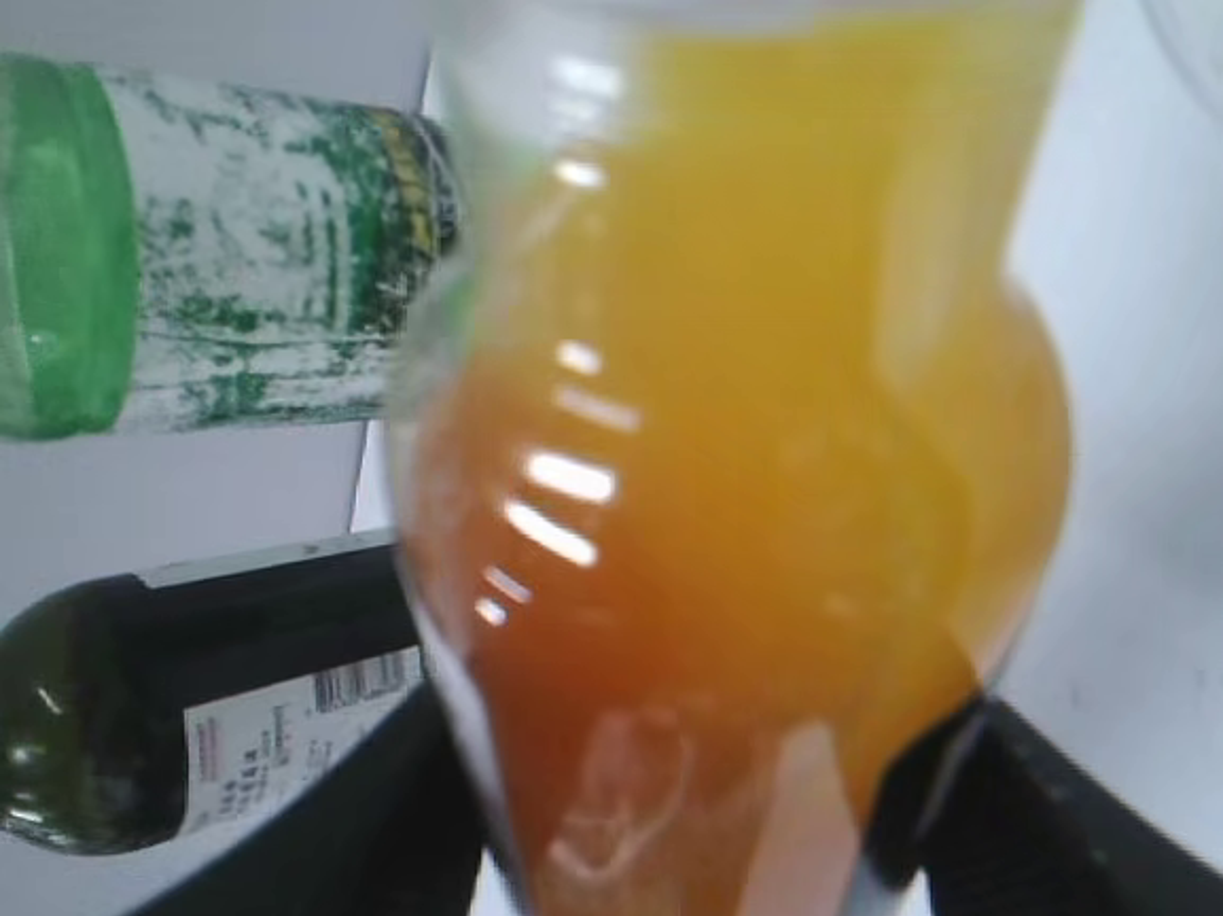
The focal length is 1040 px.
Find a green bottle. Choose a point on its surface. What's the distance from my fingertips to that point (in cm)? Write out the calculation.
Where the fingertips would meet: pixel (698, 747), depth ≈ 12.0 cm
Green bottle: pixel (215, 242), depth ≈ 15.8 cm
Forward = object depth - fingertip depth = 15.8 - 12.0 = 3.8 cm
Right of the fingertips ≈ -7.2 cm
Down from the fingertips ≈ -6.6 cm
Distance = √(forward² + right² + down²) = √(3.8² + (-7.2)² + (-6.6)²) = 10.5 cm
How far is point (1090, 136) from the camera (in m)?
0.200
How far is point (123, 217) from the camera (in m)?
0.150
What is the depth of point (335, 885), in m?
0.077
